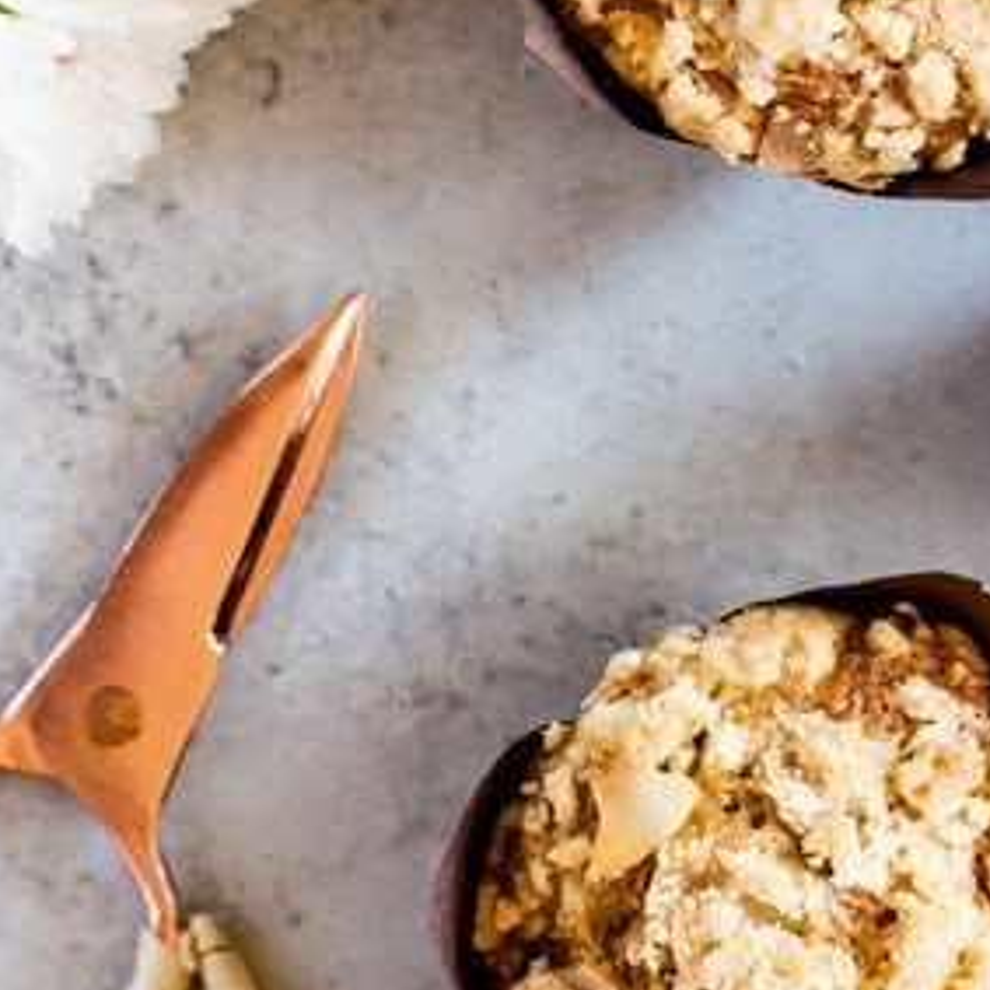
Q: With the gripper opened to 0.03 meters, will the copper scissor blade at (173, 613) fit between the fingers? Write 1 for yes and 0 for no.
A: 1
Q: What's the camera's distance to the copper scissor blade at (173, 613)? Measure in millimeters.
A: 576 millimeters
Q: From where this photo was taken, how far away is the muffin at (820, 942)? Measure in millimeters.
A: 523 millimeters
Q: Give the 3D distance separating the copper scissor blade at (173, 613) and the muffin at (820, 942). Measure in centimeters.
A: 9.4 centimeters
